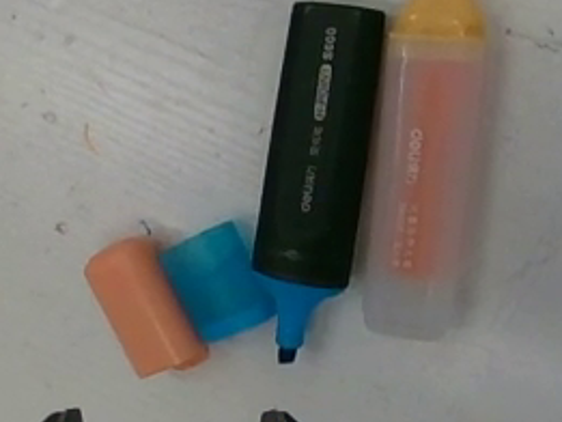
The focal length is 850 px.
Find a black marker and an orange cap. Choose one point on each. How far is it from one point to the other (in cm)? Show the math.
Black marker: pixel (328, 85), depth ~ 21.4 cm
Orange cap: pixel (128, 280), depth ~ 24.8 cm
Gap in the image plane ~ 7.3 cm
Depth gap = 24.8 - 21.4 = 3.4 cm
Straight-line distance = sqrt(gap in the image plane**2 + depth gap**2) = sqrt(7.3**2 + 3.4**2) = 8.1 cm
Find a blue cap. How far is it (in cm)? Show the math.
Pixel: (214, 280)
Opposite edges: (194, 237), (241, 331)
Span in pixels = sqrt((241 - 194)**2 + (331 - 237)**2) = 105 px
Actual span ~ 3.1 cm
Distance from the camera = focal length * actual span / span in pixels = 850 * 3.1 / 105 = 25.1 cm
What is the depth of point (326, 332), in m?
0.245
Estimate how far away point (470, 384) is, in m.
0.231
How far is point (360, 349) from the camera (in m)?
0.242
